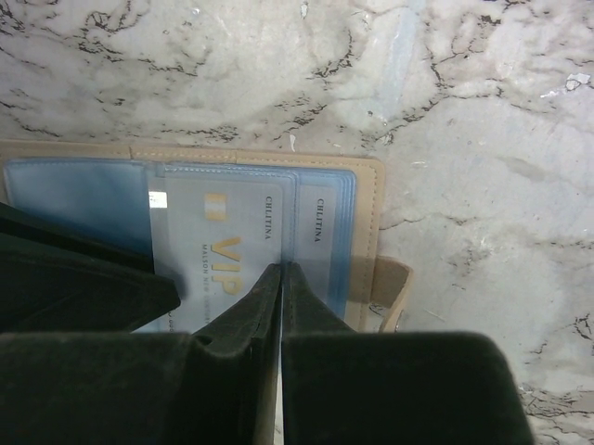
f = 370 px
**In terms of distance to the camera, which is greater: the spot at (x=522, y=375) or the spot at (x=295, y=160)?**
The spot at (x=522, y=375)

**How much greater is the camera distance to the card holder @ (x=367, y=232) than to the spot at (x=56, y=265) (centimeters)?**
3.0 cm

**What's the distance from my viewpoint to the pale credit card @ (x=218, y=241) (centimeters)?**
15.2 cm

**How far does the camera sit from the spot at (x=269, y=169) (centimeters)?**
14.5 cm

